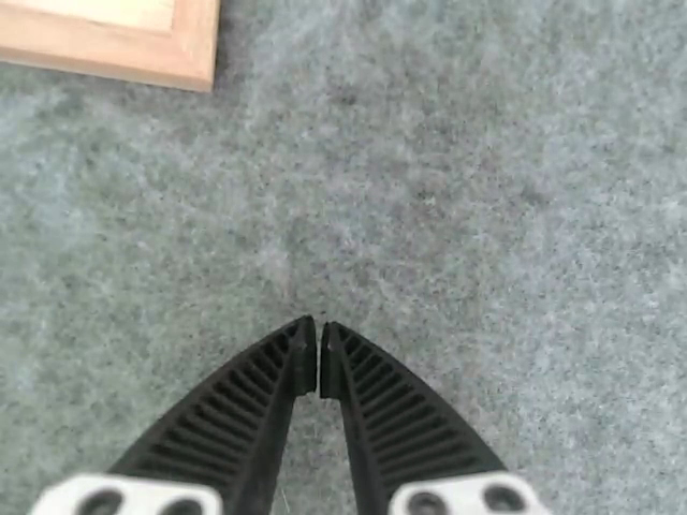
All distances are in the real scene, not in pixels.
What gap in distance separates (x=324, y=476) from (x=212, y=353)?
47 millimetres

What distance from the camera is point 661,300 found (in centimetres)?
16.6

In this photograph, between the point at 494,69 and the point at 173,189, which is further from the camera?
the point at 494,69

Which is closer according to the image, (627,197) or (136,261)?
(136,261)

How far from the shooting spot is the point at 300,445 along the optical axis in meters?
0.133

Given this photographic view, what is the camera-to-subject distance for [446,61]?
5.71 inches

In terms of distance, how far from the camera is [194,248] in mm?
126

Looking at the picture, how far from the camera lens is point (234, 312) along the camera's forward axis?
129mm

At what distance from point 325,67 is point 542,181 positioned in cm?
7.6

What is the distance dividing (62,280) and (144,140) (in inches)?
1.57

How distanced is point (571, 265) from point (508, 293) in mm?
25

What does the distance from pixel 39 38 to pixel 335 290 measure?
3.66 inches

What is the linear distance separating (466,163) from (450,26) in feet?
0.135

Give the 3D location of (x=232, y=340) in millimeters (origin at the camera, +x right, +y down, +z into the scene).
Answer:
(-32, 22, 128)

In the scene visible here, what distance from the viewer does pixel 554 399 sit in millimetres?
155

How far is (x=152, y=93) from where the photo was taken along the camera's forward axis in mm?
124

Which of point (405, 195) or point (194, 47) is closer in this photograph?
point (194, 47)

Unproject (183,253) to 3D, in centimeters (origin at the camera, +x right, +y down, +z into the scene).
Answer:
(-4.4, -0.1, 12.5)

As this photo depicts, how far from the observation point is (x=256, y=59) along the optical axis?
0.428 ft

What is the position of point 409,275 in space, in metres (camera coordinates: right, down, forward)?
(0.016, 0.005, 0.142)

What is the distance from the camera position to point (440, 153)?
14.5cm
